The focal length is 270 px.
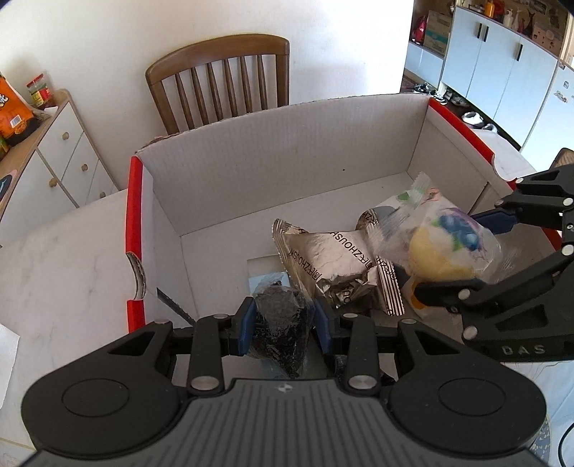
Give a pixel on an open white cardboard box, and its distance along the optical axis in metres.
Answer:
(250,161), 0.216 metres

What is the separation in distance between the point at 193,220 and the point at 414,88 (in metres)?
2.119

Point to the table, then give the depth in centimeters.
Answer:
(72, 259), 24.2 centimeters

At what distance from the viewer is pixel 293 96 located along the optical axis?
843 millimetres

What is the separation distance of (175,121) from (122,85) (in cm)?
23.5

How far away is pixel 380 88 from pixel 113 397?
113.5cm

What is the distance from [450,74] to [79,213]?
7.159ft

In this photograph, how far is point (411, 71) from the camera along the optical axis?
1.741 m

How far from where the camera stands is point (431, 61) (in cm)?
149.3

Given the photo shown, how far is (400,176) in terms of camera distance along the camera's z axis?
284mm

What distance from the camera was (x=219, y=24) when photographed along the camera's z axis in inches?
22.24

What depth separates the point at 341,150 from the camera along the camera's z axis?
0.237m

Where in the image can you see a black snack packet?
(283,316)

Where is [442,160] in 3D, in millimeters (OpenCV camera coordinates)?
(153, -72, 222)

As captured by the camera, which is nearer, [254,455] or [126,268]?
[254,455]

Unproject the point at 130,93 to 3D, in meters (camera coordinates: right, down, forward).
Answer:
(-0.500, -0.442, 0.645)

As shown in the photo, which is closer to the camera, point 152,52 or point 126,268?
point 126,268

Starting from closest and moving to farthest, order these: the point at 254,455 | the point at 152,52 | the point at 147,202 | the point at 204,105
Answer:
the point at 254,455 → the point at 147,202 → the point at 152,52 → the point at 204,105

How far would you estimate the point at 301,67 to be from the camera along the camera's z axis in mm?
752

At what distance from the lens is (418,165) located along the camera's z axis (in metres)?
0.261

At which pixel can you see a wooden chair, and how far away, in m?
[222,75], 0.690 m
